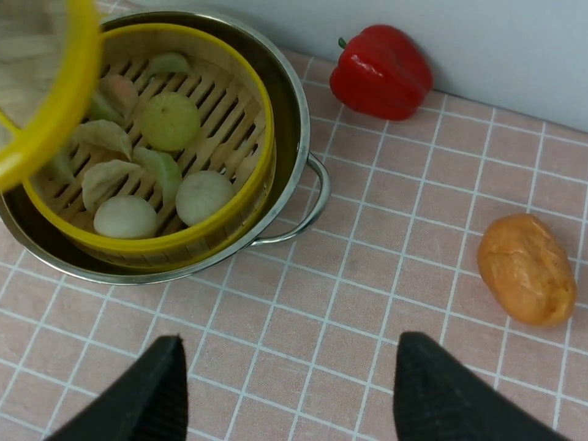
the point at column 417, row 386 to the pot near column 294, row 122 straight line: 40.7cm
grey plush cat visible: no
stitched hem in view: no
